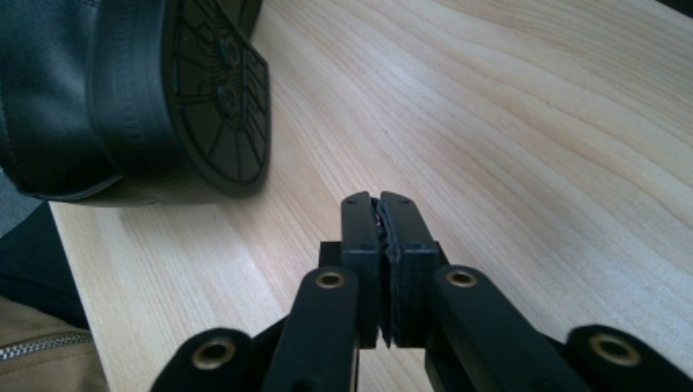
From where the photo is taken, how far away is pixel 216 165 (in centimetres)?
13.5

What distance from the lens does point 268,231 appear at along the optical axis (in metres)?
0.166

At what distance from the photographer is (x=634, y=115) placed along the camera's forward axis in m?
0.147

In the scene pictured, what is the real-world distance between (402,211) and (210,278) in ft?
0.359

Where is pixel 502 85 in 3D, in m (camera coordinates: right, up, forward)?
(0.073, 0.051, 0.165)

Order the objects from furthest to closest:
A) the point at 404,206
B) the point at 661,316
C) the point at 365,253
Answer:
the point at 661,316 > the point at 404,206 > the point at 365,253

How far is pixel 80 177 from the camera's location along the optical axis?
13.4cm

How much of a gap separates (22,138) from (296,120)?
0.360 feet

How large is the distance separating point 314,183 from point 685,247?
0.145 metres

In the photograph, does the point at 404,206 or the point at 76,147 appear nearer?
the point at 404,206

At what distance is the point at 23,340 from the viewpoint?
212 millimetres

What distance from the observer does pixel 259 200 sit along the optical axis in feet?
0.566

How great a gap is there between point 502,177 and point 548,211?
22mm

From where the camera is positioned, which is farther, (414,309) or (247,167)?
(247,167)

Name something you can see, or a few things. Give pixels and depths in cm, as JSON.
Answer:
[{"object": "heel sole", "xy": [213, 98], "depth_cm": 13.7}]

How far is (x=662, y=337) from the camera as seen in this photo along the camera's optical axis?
0.120 meters

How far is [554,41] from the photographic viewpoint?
16.7 centimetres

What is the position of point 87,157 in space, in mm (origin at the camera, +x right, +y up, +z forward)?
(-95, 14, 129)
